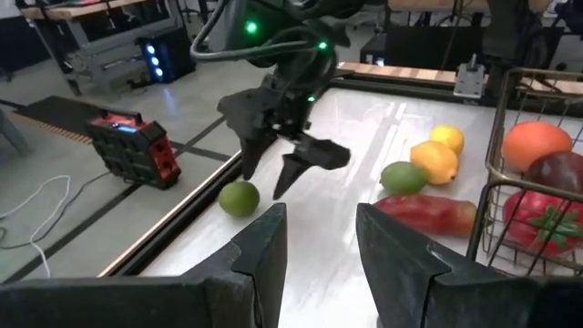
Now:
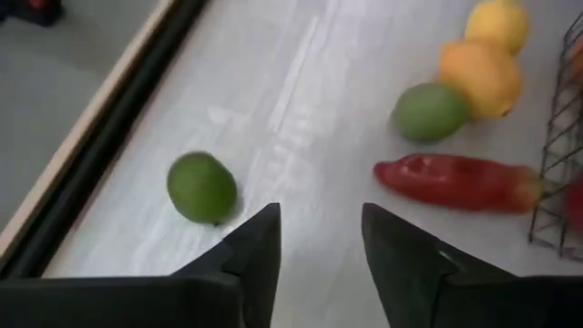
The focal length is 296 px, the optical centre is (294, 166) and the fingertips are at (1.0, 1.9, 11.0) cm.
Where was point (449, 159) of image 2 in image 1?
[415, 196]
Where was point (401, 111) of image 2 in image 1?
[383, 174]
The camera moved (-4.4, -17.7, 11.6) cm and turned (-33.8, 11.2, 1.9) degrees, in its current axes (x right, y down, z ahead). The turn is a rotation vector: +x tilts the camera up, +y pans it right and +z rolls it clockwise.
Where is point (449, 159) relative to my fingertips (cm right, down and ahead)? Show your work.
Same point in image 1: (415, 196)
Lens distortion: small
With the camera's turn undone = (415, 196) rotated by (33.8, -11.2, -1.9) degrees = (359, 8)
Shift in y = 8 − 159 = -151 px
Pixels from centre = 8 − 166 = -158 px
Depth = (focal length × move down − pixels from centre × move ahead) ÷ shift = (296 × (-17.7) − (-158) × 11.6) ÷ (-151) = (-5239.2 − (-1832.8)) ÷ (-151) = -3406.4 ÷ (-151) = 22.6 cm
Right of the camera = (x − centre x) × depth ÷ focal length = (449 − 294) × 22.6 ÷ 296 = 11.8 cm
Down from the camera = (y − centre y) × depth ÷ focal length = (159 − 166) × 22.6 ÷ 296 = -0.5 cm
From the fingertips = (right, down, depth) − fingertips = (11.8, -0.5, 22.6) − (1.0, 1.9, 11.0) = (10.8, -2.4, 11.6) cm
Between the fingers? no
